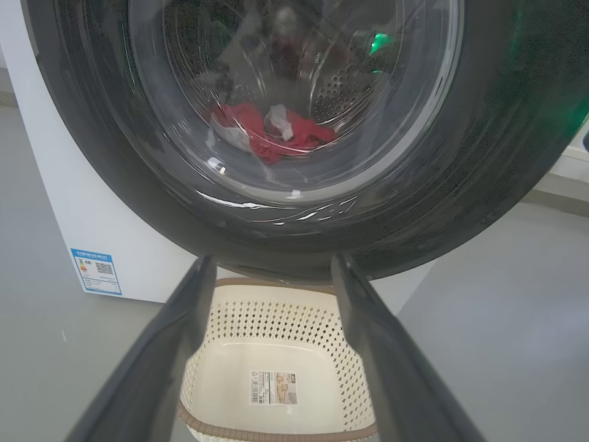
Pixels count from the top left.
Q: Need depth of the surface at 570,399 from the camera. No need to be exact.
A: around 0.62 m
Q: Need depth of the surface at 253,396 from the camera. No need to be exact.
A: around 0.48 m
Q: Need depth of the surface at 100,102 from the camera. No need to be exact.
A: around 0.31 m
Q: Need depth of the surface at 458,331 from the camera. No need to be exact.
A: around 0.70 m
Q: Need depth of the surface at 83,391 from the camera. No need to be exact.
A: around 0.43 m
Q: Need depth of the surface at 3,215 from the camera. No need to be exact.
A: around 0.67 m
